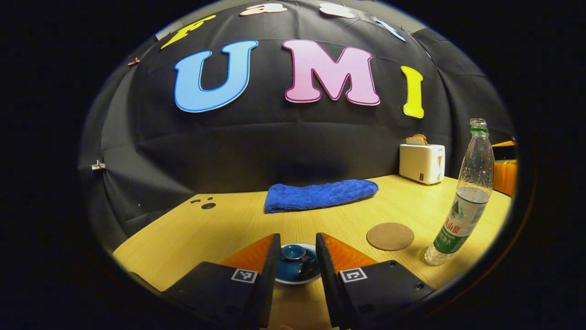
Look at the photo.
(1) Tell me the distance from the camera to the folded blue towel at [320, 194]. Use a full sentence.
Solution: Along the camera's viewing axis, the folded blue towel at [320, 194] is 46 centimeters out.
(2) how far apart the folded blue towel at [320, 194] and the wooden table at [219, 229]
Use a full sentence.
Solution: The folded blue towel at [320, 194] and the wooden table at [219, 229] sit about 32 centimeters from each other.
(3) Next, the distance between the round brown coaster at [390, 236] and the white toaster at [421, 163]. Use a full sentence.
Solution: The 3D distance between the round brown coaster at [390, 236] and the white toaster at [421, 163] comes to 41 centimeters.
(4) Now find how far the surface at [387, 232] is from the surface at [263, 259]. Use a full sentence.
Solution: The distance of the surface at [263, 259] from the surface at [387, 232] is about 24 centimeters.
